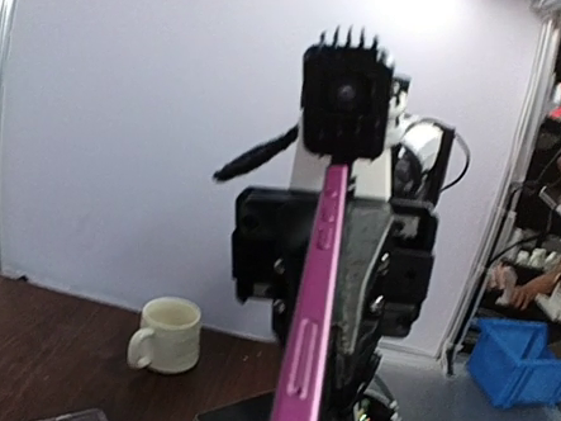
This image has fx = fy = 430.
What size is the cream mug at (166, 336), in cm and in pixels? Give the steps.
Actual span ≈ 12.3 cm
Endpoints: (160, 371), (173, 296)
Span in pixels = √((173 − 160)² + (371 − 296)²) = 76 px
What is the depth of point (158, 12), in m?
0.641
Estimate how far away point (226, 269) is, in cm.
80.8
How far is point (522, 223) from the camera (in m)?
0.707
